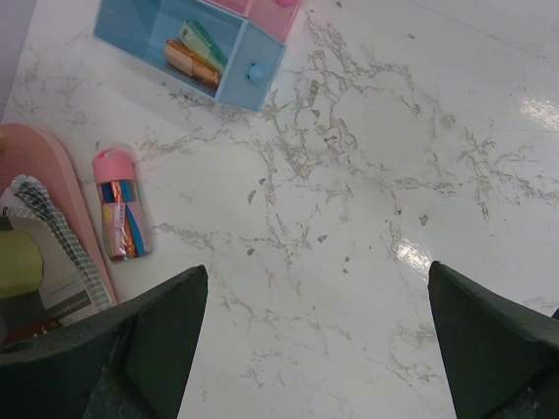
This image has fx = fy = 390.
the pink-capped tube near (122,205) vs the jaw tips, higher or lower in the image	higher
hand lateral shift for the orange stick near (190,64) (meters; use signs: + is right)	-0.135
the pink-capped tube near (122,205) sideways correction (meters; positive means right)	-0.224
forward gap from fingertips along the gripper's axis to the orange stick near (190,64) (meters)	0.306
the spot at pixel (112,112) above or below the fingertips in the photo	above
